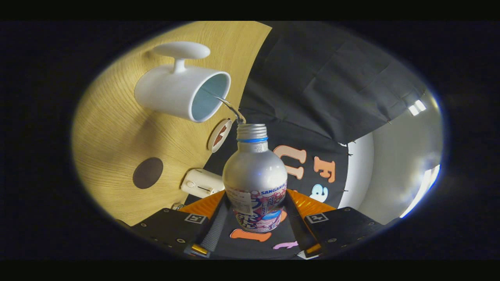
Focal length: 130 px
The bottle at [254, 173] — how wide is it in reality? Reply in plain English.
Just about 60mm.
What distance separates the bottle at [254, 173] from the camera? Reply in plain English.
103mm or so.
